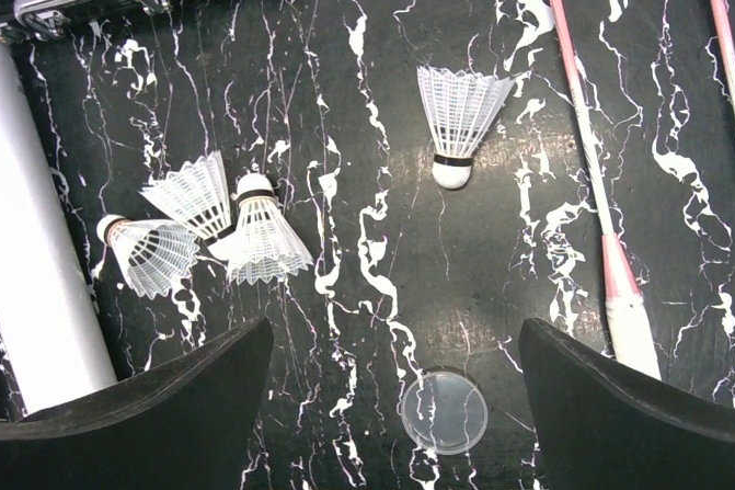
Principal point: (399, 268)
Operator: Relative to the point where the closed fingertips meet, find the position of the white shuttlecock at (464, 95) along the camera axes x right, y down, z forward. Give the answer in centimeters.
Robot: [4.1, -12.4, 13.6]
